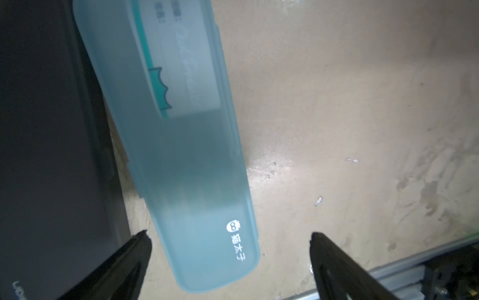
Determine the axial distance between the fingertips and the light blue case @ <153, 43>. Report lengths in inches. 2 in.
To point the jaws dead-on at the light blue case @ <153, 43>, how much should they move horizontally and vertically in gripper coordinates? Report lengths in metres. Left by 0.04 m, up by 0.09 m.
